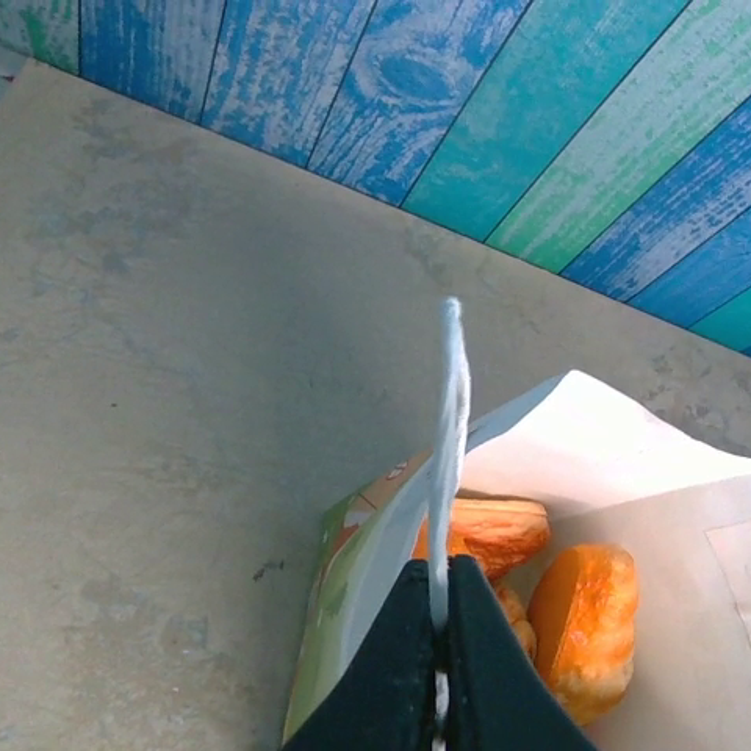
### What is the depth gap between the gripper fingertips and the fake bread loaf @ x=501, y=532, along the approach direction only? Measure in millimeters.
In the pointing direction, the distance still to close between the jaws and the fake bread loaf @ x=501, y=532 is 179 mm.

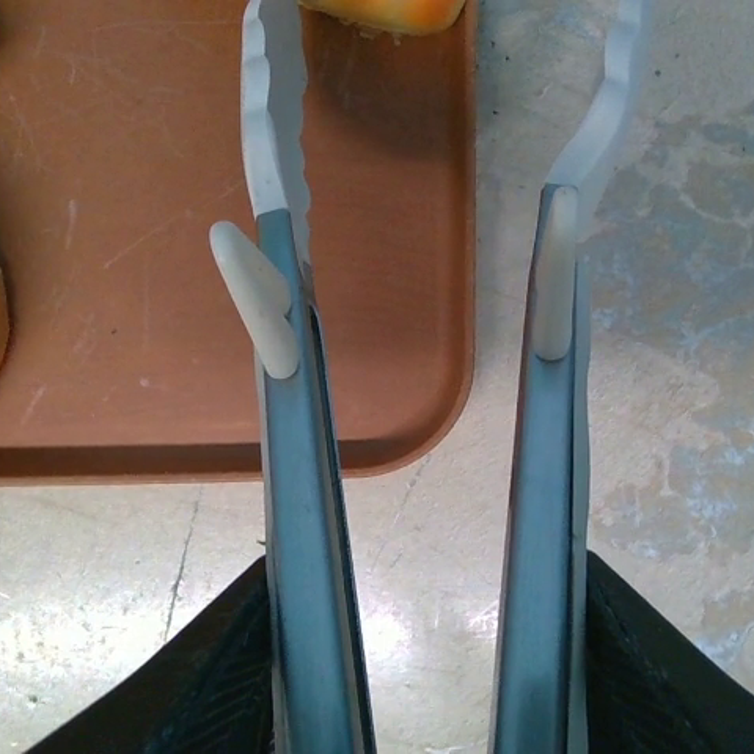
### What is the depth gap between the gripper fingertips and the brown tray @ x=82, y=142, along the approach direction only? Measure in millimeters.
In the pointing direction, the distance still to close between the jaws and the brown tray @ x=82, y=142 is 122 mm.

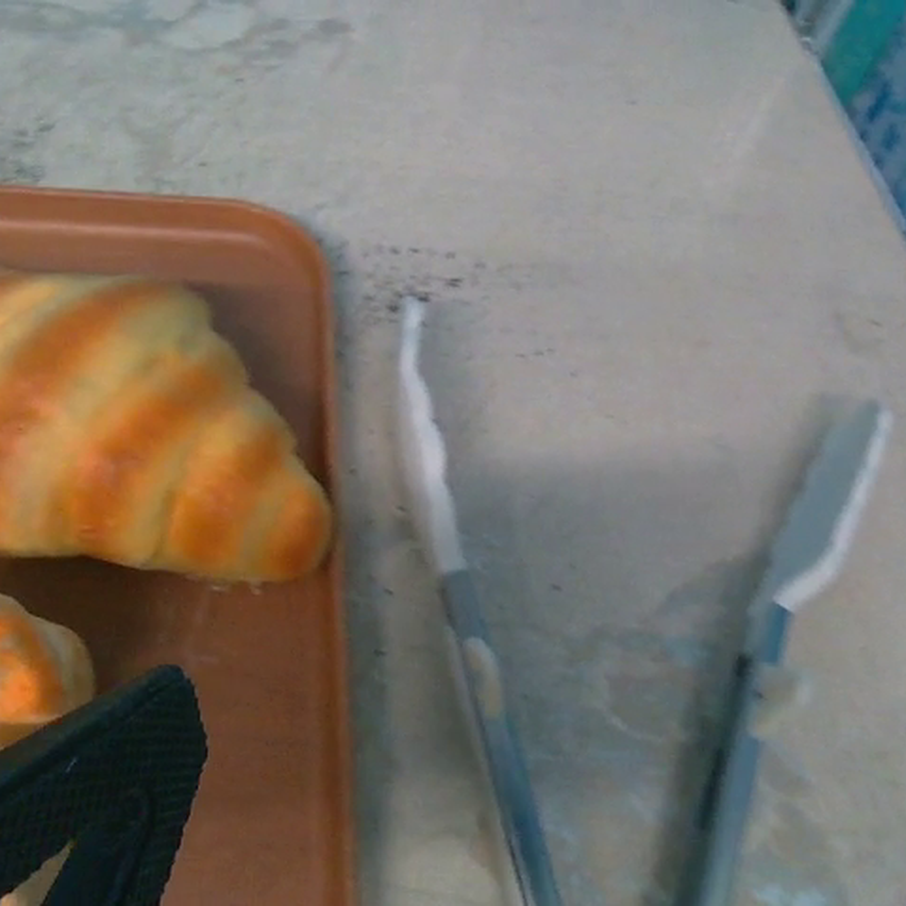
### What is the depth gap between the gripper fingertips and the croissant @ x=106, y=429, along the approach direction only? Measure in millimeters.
In the pointing direction, the distance still to close between the jaws and the croissant @ x=106, y=429 is 78 mm.

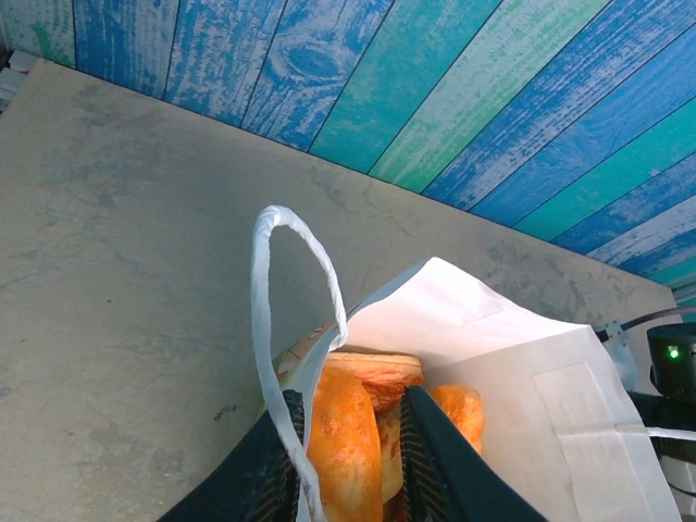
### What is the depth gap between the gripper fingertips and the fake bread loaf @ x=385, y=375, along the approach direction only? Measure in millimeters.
In the pointing direction, the distance still to close between the jaws and the fake bread loaf @ x=385, y=375 is 174 mm.

